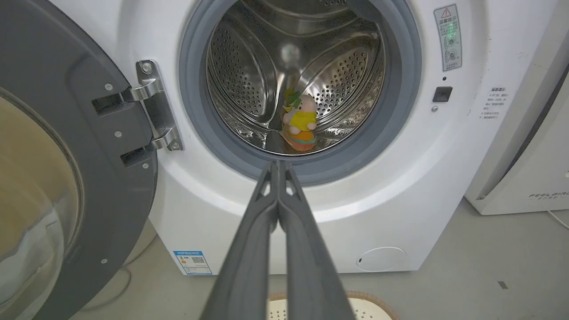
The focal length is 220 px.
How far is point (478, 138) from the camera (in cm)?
32.2
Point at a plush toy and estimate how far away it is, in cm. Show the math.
Location: (299, 118)
Endpoints: (283, 121), (316, 122)
Size in pixels = √((316 - 283)² + (122 - 121)²) = 33 px
Real size ≈ 10.1 cm
Depth = focal length × real size / size in pixels = 220 × 10.1 / 33 = 67.3 cm
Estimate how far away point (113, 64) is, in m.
0.25
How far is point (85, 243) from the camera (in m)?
0.29
